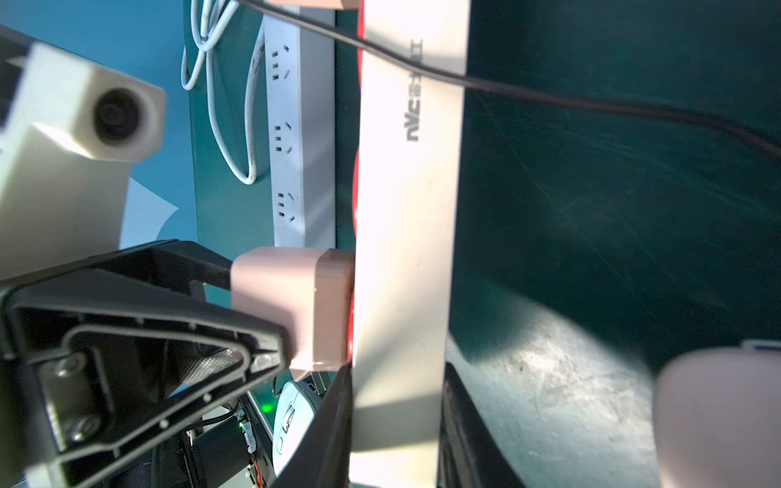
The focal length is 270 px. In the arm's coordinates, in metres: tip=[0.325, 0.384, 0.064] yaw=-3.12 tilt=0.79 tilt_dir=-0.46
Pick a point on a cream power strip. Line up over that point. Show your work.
Cream power strip: pixel (406, 211)
Spot straight below the gripper: (391, 388)
Offset right in the image ≈ 0.013 m
Offset up in the image ≈ 0.058 m
Image right, in the arm's axes = (cos(yaw), sin(yaw)) = (cos(-3.12), sin(-3.12)) = (-1.000, -0.022)
Image up, in the arm's axes = (-sin(yaw), cos(yaw)) = (0.022, -1.000)
Move = offset right · image right + offset up · image up = 0.013 · (-1.000, -0.022) + 0.058 · (0.022, -1.000) = (-0.012, -0.058) m
Goal = tip + move = (0.325, 0.384) + (-0.012, -0.058) = (0.313, 0.326) m
Distance to move = √((-0.012)² + (-0.058)²) = 0.059 m
Already lined up (within 0.02 m)? 0.059 ≥ 0.02, so no
